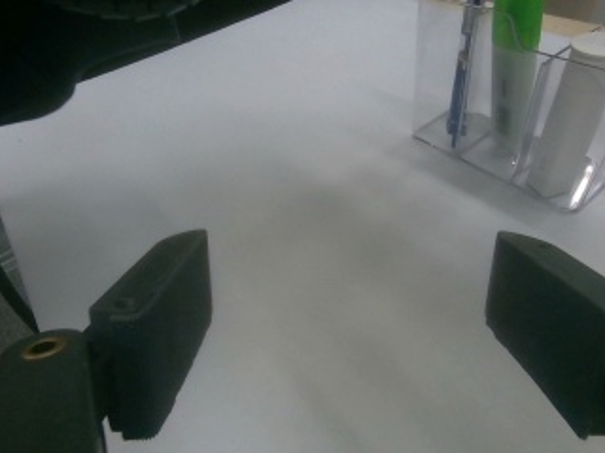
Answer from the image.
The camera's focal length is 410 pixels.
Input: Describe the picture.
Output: Two dark gripper fingers are open over a white tabletop, with a clear organizer holding a blue pen, a green-topped item and a white cylinder at the upper right.
Input: Is the camera more than 14 centimeters away from the surface at (405, 259)?
Output: Yes
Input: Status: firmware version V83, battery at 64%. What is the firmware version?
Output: It's V83.
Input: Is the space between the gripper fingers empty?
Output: Yes, it's empty.
